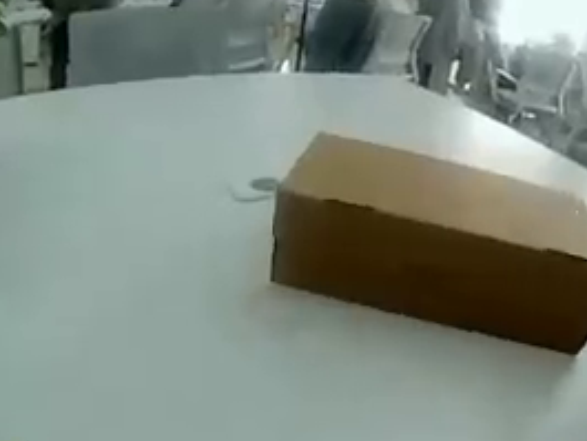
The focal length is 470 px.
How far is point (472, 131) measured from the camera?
3.048 ft

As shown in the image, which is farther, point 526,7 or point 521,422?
point 526,7

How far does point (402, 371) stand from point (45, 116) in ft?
2.464

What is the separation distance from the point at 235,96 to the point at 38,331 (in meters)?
0.691

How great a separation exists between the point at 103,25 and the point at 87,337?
1.051 metres

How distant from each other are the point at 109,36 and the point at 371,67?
2.278 metres

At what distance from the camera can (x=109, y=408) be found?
275 millimetres

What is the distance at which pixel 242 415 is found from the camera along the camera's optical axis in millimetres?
288

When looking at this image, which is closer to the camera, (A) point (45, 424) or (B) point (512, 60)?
(A) point (45, 424)

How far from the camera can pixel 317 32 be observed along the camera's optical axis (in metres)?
2.684

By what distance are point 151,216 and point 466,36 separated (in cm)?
383.9

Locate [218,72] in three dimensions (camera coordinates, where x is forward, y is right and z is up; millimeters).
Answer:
(1275, -211, 423)

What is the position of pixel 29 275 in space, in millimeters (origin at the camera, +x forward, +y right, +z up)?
(381, -242, -47)

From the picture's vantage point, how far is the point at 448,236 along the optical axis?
34.3 cm

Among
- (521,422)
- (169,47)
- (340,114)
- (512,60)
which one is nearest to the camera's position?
(521,422)

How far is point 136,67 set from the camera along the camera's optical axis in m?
1.186

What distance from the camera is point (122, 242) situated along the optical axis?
1.454 ft

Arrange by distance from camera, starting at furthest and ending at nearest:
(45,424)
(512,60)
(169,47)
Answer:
(512,60), (169,47), (45,424)

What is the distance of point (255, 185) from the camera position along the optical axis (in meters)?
0.581

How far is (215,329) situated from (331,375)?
0.097m

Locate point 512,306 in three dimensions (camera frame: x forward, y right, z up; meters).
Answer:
(0.356, 0.183, -0.069)

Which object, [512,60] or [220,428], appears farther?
[512,60]

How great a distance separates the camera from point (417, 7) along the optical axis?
3.462 metres
